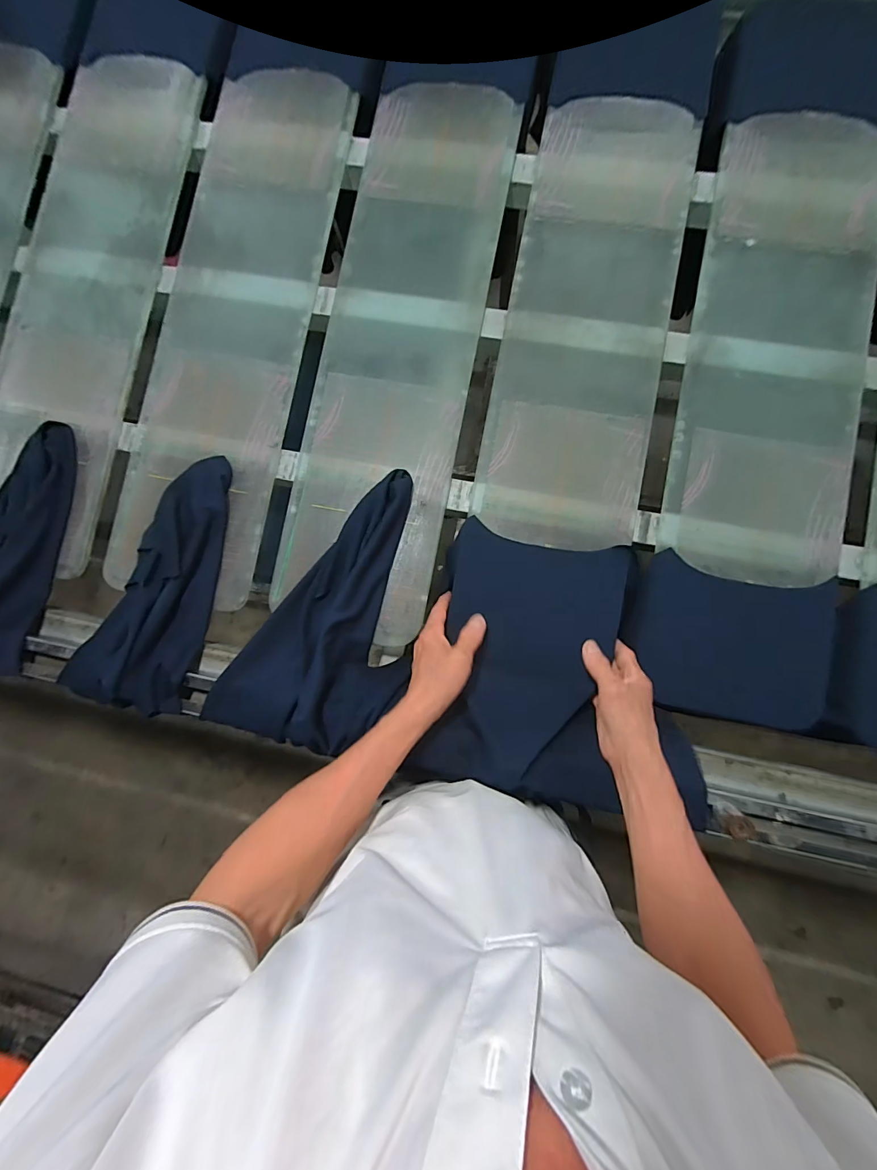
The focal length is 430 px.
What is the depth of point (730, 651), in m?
0.487
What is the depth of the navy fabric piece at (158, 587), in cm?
51.7
